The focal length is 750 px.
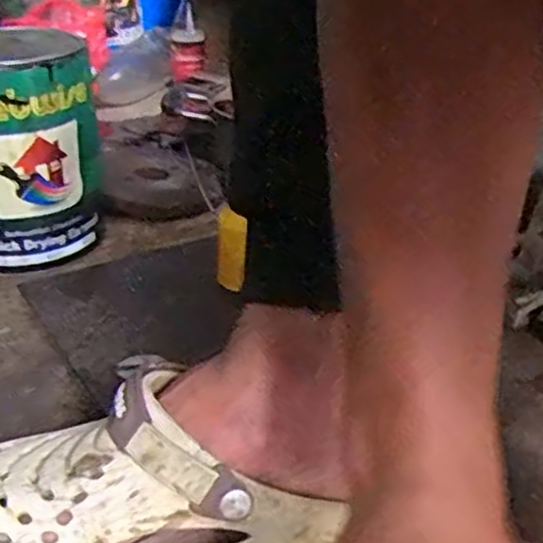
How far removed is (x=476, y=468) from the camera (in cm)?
25.9

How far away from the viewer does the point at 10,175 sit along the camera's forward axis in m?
0.711

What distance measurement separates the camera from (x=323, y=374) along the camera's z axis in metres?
0.388

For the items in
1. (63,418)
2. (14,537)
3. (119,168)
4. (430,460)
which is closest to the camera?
(430,460)

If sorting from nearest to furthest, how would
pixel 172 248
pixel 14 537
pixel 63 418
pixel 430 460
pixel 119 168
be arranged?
pixel 430 460, pixel 14 537, pixel 63 418, pixel 172 248, pixel 119 168

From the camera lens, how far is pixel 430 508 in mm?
250

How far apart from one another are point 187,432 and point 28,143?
426 mm

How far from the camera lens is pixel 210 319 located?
66.8cm

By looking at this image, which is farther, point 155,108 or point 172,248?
point 155,108

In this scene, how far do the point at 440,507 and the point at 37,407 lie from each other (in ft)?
1.295

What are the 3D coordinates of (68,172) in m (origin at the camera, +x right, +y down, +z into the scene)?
(-0.204, -0.099, 0.742)

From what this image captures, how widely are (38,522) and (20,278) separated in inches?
16.74

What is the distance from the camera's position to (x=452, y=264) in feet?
0.912

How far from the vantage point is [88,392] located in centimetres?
57.4

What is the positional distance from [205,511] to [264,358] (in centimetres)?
8.2

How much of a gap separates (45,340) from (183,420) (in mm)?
304

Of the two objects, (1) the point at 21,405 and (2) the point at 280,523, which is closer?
(2) the point at 280,523

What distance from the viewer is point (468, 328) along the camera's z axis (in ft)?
0.906

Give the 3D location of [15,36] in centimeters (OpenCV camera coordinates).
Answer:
(-26.8, -24.6, 77.0)

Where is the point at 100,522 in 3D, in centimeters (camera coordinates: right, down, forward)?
(-8.5, 12.5, 36.9)

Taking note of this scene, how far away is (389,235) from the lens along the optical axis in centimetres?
28.6

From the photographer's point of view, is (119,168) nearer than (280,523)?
No

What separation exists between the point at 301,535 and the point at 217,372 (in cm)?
9.6
